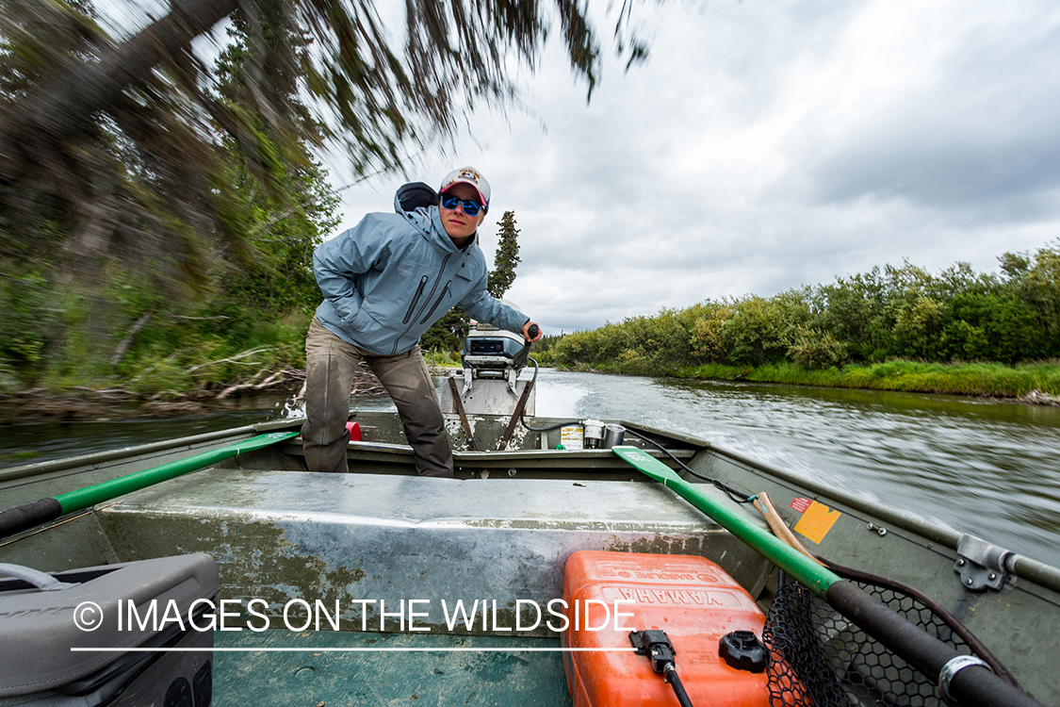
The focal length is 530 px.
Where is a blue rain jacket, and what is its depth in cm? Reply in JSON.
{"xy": [401, 281], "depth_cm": 186.0}
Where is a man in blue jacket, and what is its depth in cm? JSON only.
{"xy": [396, 316], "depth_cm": 189.1}
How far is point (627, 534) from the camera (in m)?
1.258
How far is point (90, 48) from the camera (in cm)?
92.1
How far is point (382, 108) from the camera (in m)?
1.148
